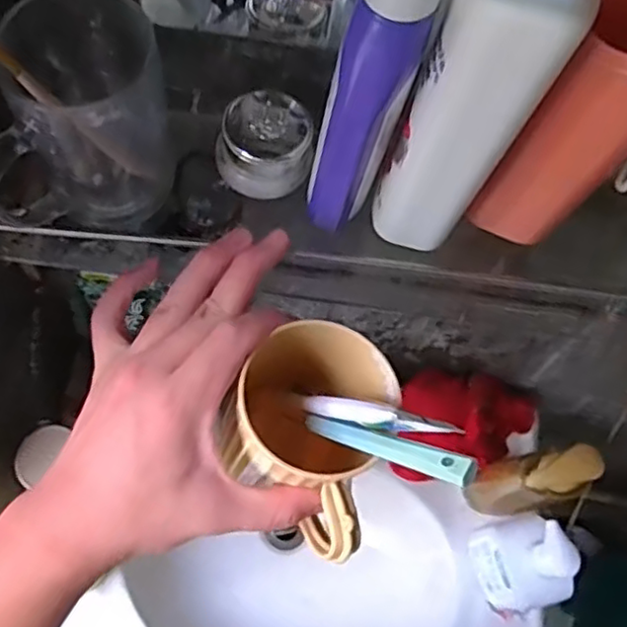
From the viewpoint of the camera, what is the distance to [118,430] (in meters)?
0.320

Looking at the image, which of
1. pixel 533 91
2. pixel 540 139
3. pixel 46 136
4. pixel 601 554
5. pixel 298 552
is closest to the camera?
pixel 533 91

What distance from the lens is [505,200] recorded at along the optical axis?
388 millimetres

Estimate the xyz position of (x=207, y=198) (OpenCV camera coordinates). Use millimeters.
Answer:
(-66, -72, 399)

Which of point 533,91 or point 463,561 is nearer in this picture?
point 533,91

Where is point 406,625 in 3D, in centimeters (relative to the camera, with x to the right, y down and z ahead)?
(10.5, 36.1, 78.4)

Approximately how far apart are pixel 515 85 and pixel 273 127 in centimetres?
14.4

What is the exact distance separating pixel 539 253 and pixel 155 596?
67.4 centimetres

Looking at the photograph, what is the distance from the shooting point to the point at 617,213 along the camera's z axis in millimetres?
521

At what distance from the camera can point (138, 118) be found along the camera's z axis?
1.030 feet

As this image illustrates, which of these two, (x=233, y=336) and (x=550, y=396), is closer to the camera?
(x=233, y=336)

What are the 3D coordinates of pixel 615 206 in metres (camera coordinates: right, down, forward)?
(0.229, -0.082, 0.520)

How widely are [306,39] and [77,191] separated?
0.520 feet

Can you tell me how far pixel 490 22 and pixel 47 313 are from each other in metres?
0.489

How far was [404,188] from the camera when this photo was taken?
0.353 metres

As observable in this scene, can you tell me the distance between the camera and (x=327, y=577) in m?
0.849

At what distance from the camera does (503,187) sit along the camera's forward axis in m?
0.380

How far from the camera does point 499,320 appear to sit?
2.341 ft

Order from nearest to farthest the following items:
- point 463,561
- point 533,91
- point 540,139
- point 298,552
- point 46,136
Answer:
point 533,91 < point 46,136 < point 540,139 < point 463,561 < point 298,552

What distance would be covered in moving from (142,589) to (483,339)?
56.6cm

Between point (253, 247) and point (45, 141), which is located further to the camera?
point (253, 247)

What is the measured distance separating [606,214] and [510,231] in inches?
6.31

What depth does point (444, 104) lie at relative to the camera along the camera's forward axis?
0.947 feet
